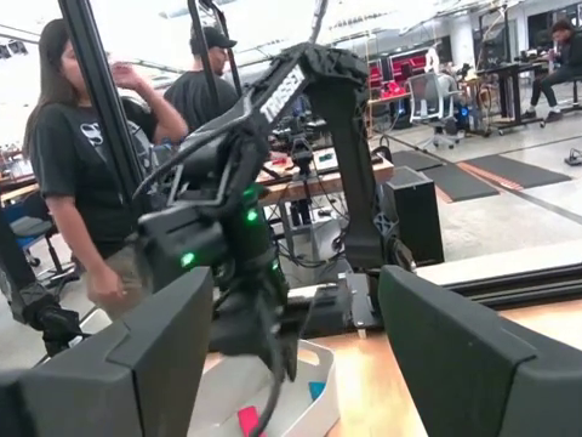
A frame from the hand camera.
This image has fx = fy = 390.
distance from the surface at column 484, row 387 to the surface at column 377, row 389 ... 495 mm.
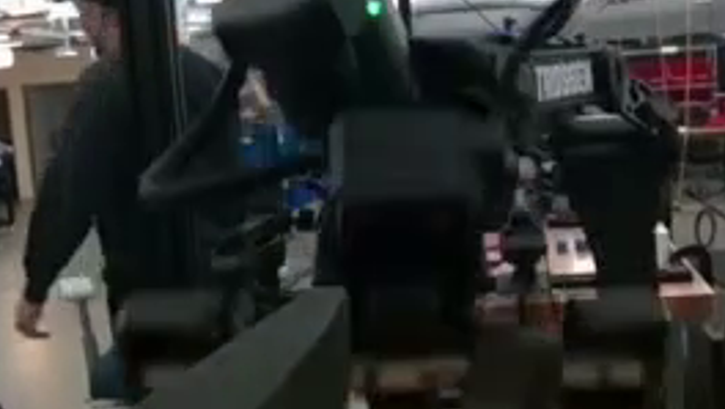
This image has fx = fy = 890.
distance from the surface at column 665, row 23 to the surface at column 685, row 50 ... 232 mm.
